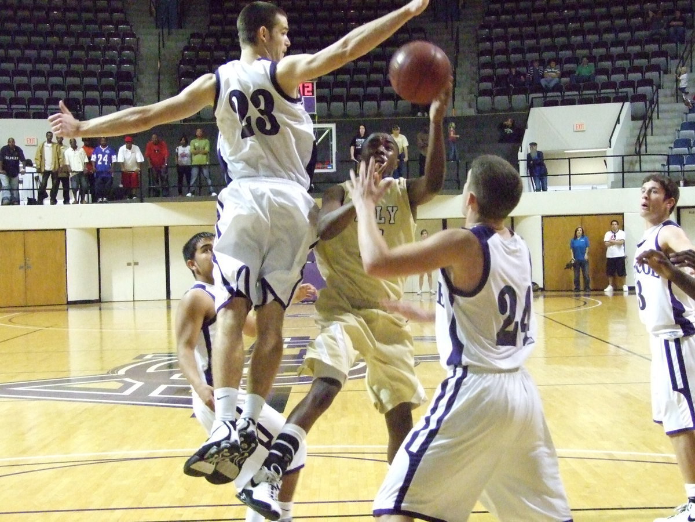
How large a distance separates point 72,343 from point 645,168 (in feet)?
51.6

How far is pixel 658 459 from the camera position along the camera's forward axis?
4.96 metres

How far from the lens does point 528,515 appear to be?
8.71 feet

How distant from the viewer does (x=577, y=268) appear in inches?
776

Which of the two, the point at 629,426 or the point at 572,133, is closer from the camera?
the point at 629,426

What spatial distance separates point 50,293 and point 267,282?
18.9m

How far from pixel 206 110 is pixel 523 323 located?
2001 centimetres

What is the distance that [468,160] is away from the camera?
67.7ft

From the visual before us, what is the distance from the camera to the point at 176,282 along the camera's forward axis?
70.3ft

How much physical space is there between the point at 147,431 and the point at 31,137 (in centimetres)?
1726

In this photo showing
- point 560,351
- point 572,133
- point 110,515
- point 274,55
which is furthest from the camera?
point 572,133

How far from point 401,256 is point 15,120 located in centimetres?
2062

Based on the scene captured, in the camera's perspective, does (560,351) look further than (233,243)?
Yes

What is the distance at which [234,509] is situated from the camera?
4234 mm

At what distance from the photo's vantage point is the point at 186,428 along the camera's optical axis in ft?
20.0

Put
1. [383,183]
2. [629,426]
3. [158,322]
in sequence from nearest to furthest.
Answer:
[383,183], [629,426], [158,322]

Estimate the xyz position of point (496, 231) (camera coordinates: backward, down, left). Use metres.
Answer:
(-2.76, -0.11, -0.57)

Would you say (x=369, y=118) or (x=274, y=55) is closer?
(x=274, y=55)

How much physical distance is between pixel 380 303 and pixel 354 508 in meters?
1.34

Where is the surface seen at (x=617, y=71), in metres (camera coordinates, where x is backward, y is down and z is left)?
(-21.56, -5.60, -7.99)

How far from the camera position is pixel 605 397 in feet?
22.6

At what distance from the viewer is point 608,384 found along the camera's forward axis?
7430 mm

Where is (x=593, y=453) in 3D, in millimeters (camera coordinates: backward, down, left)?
(-5105, 1350, -1724)
